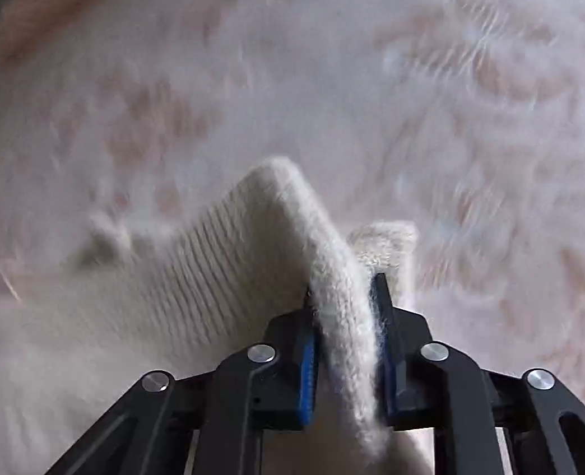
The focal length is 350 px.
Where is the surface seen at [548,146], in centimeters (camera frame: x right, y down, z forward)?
(13.6, -4.7, 14.4)

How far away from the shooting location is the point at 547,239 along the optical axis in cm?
13.2

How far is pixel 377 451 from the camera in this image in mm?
84

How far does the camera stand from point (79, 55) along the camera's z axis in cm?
41.0

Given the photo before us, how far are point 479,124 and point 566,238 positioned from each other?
7.9 centimetres

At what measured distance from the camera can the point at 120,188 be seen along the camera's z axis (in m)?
0.237

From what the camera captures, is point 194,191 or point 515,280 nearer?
point 515,280

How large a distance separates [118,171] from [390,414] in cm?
25.3

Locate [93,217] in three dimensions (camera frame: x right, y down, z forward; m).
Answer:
(-0.154, -0.011, 0.236)

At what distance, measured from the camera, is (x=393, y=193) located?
16.5 centimetres

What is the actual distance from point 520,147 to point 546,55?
0.087 m

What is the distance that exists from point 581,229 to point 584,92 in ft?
0.305

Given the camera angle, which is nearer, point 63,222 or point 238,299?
point 238,299

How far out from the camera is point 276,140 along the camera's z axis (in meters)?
0.200

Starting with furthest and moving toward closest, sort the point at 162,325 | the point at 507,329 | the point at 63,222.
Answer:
the point at 63,222, the point at 162,325, the point at 507,329

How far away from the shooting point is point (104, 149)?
265 millimetres

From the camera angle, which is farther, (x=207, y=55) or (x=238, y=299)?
(x=207, y=55)

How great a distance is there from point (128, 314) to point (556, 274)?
0.715ft

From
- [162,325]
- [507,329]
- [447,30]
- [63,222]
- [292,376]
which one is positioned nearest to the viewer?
[292,376]

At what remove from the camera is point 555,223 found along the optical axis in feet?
0.436

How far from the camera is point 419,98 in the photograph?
0.180 meters

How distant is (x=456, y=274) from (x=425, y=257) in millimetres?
17

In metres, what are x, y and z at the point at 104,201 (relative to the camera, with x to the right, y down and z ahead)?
(-0.146, -0.023, 0.238)
